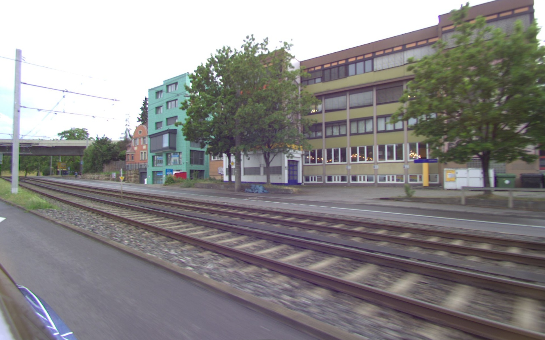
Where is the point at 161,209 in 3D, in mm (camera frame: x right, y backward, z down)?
(-4658, -12296, 1709)

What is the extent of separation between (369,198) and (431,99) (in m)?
7.13

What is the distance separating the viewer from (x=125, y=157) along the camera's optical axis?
68.1 metres

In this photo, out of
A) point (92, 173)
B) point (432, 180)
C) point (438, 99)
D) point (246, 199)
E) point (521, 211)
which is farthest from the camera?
point (92, 173)

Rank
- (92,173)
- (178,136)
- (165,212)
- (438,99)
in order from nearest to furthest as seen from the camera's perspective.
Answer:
(165,212)
(438,99)
(178,136)
(92,173)

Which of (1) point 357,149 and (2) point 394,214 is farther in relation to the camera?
(1) point 357,149

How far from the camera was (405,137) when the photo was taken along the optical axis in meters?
30.3

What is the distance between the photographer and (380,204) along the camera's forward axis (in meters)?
16.0

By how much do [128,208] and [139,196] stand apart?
779 centimetres

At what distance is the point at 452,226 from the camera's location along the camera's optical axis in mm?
7826

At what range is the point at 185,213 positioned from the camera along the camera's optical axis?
10.9 metres

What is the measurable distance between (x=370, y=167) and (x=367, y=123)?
5.07 metres

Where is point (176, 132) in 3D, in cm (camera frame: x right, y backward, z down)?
(-1551, -4811, -605)

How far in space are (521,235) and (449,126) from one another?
965 centimetres

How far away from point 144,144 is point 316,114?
44.0 meters

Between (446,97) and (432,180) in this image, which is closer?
(446,97)

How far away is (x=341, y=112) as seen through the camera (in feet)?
113

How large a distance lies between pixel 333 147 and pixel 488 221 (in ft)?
82.2

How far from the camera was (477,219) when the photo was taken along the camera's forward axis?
35.5 ft

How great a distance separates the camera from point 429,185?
28.1 meters

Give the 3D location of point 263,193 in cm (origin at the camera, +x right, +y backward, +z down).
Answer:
(-45, -2545, 211)

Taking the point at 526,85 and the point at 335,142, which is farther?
the point at 335,142

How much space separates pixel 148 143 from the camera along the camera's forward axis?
6269 centimetres
